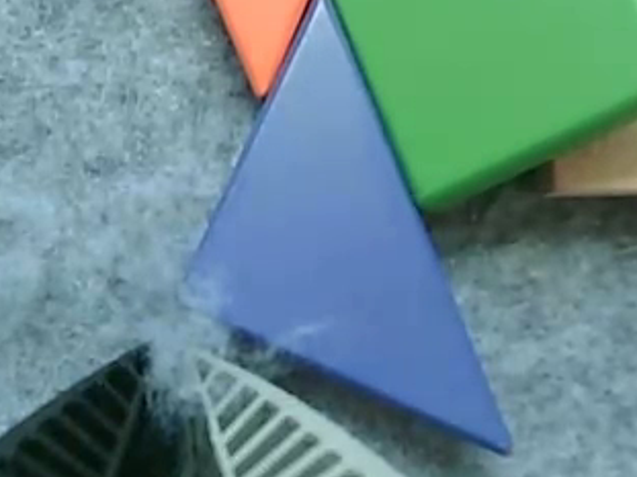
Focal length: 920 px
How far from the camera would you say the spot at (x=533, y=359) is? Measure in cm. approx. 13.3 cm
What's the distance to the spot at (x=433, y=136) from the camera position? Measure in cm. approx. 12.1 cm
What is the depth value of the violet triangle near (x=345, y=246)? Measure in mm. approx. 121 mm
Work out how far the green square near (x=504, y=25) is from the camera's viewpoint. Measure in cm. approx. 11.8 cm
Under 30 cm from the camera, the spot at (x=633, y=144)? yes
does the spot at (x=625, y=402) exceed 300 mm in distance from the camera no
